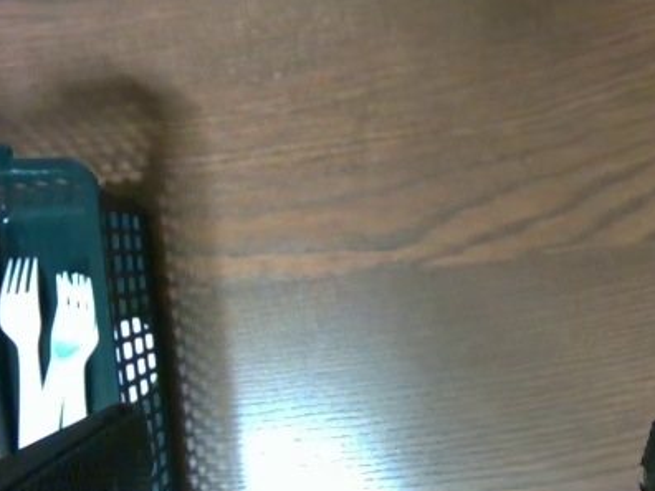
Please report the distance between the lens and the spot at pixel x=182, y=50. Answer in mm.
Roughly 366 millimetres from the viewpoint.

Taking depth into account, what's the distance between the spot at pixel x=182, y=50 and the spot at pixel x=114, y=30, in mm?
It's about 47 millimetres.

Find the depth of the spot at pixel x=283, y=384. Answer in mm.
Around 357 millimetres.

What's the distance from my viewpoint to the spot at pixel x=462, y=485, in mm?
339 millimetres, roughly.

